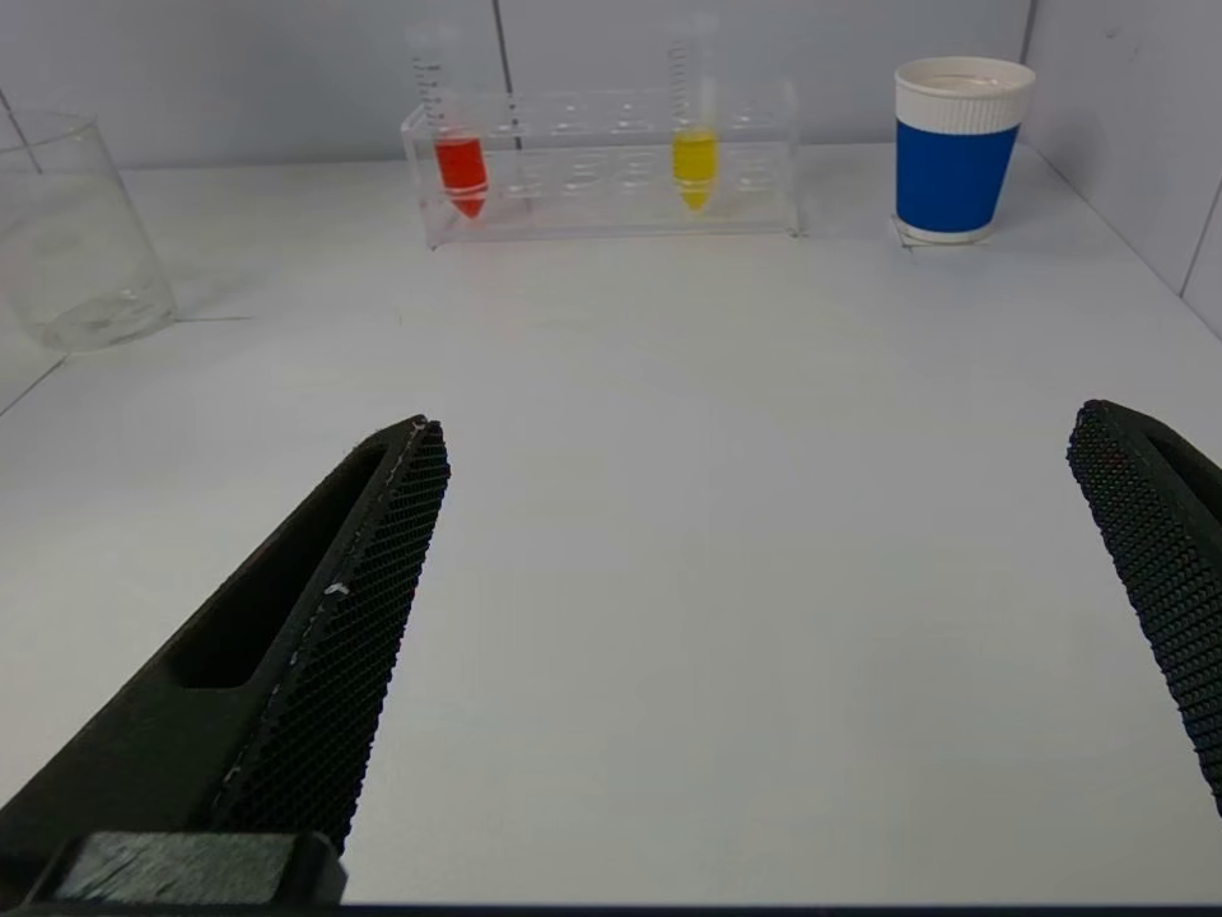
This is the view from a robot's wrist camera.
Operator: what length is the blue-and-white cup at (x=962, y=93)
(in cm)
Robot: Looks like 10.8 cm.
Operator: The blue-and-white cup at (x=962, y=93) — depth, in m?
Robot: That's 0.443 m.
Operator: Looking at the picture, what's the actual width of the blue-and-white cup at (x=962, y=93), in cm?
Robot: 6.3 cm wide.
